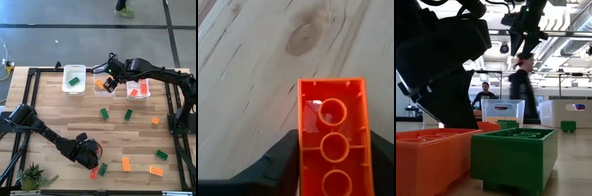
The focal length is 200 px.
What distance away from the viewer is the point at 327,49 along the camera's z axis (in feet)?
0.398

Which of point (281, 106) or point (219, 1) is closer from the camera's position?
point (281, 106)

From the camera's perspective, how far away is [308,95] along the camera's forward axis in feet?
0.324

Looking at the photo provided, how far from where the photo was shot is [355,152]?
0.089m

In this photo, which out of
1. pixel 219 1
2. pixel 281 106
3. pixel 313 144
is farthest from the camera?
pixel 219 1

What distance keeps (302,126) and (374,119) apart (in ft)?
0.140

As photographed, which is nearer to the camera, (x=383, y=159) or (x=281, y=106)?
(x=383, y=159)

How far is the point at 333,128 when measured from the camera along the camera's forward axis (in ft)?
0.296

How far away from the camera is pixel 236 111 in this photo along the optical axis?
4.61 inches

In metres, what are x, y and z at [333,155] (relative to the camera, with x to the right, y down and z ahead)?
(0.017, 0.026, 0.090)

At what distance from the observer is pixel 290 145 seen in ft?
0.280

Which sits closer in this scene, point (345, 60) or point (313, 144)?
point (313, 144)

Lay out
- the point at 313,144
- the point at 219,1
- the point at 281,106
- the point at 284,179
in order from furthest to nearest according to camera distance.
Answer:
the point at 219,1, the point at 281,106, the point at 313,144, the point at 284,179

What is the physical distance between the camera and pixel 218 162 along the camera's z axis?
111 mm

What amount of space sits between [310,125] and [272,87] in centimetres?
3.5

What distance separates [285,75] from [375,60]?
53 millimetres

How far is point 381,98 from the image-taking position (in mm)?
110

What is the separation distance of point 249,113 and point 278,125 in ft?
0.058

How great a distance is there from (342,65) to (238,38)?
6.5 cm

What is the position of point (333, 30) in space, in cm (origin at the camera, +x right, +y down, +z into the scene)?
(2.3, -4.1, 12.4)

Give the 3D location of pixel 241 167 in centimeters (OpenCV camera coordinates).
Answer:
(-2.9, 3.7, 10.9)

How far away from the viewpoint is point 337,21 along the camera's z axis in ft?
0.412

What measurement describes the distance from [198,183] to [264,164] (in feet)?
0.112
